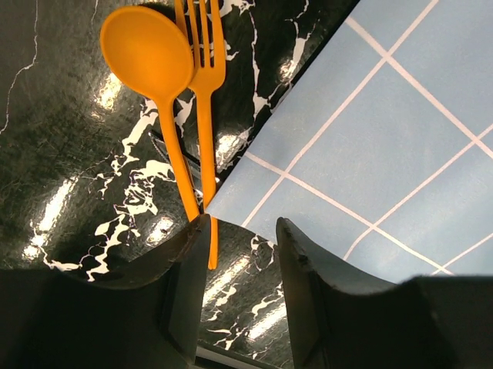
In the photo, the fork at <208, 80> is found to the left of the gripper.
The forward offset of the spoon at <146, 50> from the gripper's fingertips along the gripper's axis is 5.2 cm.
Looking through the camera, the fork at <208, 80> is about 15.1 cm away.
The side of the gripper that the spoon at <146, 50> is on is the left.
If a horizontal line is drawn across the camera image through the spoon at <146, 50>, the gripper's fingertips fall below it.
